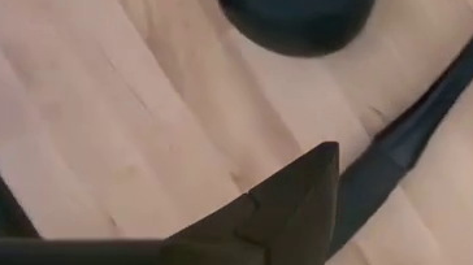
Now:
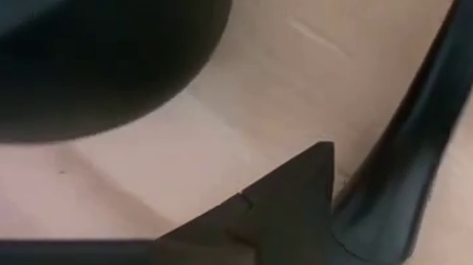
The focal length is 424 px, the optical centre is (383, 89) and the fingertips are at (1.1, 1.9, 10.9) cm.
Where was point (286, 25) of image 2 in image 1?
[383, 40]
